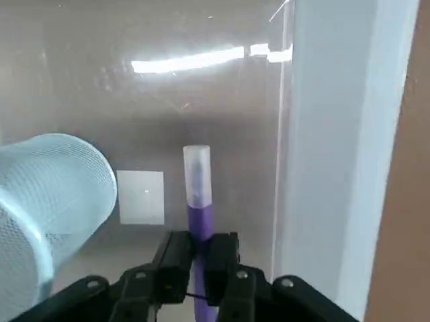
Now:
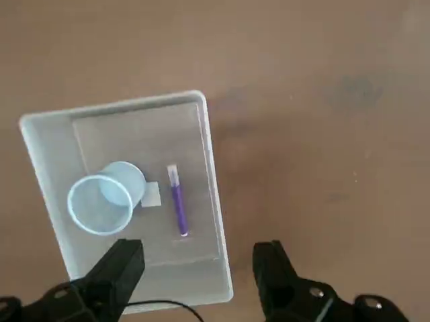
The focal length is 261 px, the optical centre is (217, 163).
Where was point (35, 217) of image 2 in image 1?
out of view
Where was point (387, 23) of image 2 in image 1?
out of view
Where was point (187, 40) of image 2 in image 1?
out of view
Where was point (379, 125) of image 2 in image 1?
out of view
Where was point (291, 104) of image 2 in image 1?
out of view
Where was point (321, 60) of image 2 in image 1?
out of view
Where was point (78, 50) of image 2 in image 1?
out of view
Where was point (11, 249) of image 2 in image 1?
out of view
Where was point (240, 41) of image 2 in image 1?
out of view
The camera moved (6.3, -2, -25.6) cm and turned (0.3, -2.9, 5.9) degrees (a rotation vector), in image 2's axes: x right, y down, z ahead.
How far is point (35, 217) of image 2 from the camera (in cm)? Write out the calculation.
Match in image 1: out of view, so can't triangulate
Depth ≈ 46.8 cm
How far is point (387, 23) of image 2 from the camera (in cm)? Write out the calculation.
Match in image 1: out of view, so can't triangulate
Depth ≈ 40.7 cm
